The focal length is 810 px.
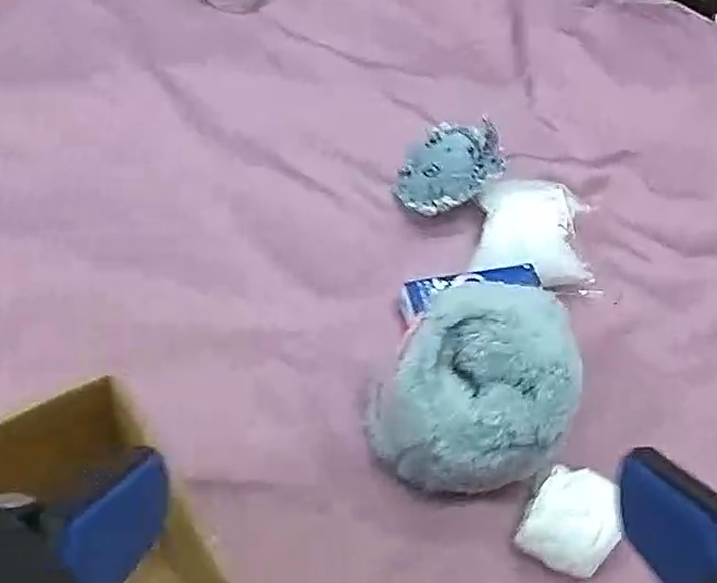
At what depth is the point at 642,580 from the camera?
33.8cm

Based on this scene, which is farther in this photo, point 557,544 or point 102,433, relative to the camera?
point 557,544

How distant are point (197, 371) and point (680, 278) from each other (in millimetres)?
277

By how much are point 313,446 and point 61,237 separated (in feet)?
0.564

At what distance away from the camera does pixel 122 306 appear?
388 mm

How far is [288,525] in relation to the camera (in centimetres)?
33.8

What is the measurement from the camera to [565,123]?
517 mm

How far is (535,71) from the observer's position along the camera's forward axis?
535 millimetres

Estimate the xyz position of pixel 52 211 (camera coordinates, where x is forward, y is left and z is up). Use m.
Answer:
(0.411, 0.164, 0.042)

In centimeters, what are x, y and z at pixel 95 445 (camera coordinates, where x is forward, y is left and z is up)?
(28.6, 9.8, -5.7)

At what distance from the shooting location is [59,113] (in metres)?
0.446

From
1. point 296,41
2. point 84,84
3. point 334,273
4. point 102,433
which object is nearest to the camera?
point 102,433

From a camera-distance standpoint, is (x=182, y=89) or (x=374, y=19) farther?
(x=374, y=19)

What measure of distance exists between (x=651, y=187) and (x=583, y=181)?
0.049 metres

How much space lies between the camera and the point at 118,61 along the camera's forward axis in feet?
1.546

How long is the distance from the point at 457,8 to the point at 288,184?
21.8cm

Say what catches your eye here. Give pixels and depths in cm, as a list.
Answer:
- small white crumpled wad (568, 522): 32.8 cm
- brown cardboard box (46, 466): 27.8 cm
- fluffy grey-blue plush ball (472, 386): 32.9 cm

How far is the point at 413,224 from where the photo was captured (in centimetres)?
44.8
